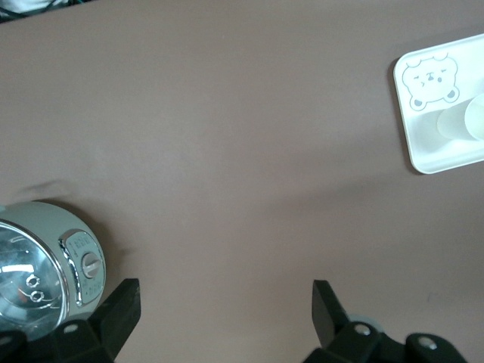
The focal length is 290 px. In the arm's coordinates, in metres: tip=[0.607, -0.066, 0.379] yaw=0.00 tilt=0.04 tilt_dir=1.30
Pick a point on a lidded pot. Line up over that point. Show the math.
Lidded pot: pixel (38, 265)
Going straight down, the gripper lands at: (237, 207)
Error right in the image ≈ -0.321 m
Error up in the image ≈ -0.077 m
Image right, in the arm's axes = (cos(yaw), sin(yaw)) = (cos(0.00), sin(0.00)) = (1.000, 0.000)
Image up, in the arm's axes = (-sin(yaw), cos(yaw)) = (0.000, 1.000)
Move = error right × image right + error up × image up = -0.321 × (1.000, 0.000) + (-0.077) × (0.000, 1.000) = (-0.321, -0.077) m
New position = tip + move = (0.607, -0.066) + (-0.321, -0.077) = (0.286, -0.143) m
Distance to move = √((-0.321)² + (-0.077)²) = 0.330 m
Already lined up (within 0.02 m)? 0.330 ≥ 0.02, so no
